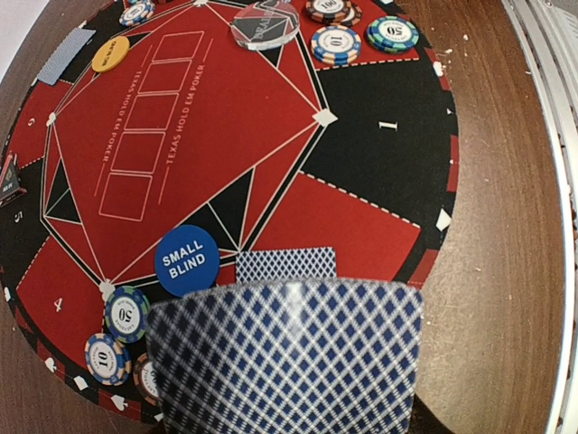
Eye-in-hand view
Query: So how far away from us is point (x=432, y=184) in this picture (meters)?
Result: Point (x=432, y=184) sits about 0.189 m away.
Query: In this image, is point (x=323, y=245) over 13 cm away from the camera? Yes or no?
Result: Yes.
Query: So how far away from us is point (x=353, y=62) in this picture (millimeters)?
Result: It's roughly 213 mm from the lens.
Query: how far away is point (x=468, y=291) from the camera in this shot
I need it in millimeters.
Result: Looks like 175 mm.
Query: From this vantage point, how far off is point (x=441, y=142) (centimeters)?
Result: 19.5 cm or so.
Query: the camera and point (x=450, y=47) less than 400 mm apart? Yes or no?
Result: Yes.
